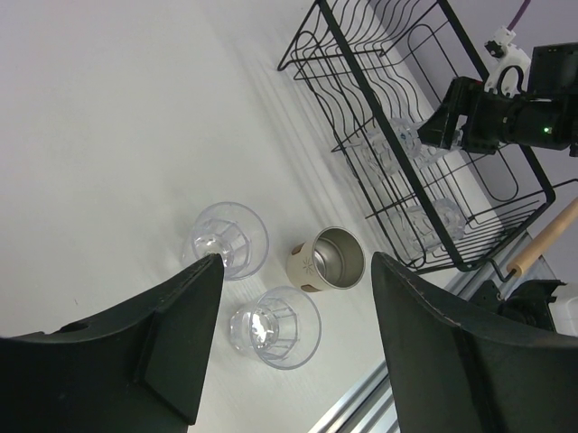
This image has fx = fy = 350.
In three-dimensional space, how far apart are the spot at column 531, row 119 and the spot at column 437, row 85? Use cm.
33.8 cm
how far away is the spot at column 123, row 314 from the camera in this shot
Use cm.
8.4 cm
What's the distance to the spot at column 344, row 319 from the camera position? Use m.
0.503 m
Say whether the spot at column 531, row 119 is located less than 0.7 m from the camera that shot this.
Yes
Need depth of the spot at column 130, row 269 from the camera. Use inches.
15.4 in
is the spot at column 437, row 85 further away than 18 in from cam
Yes
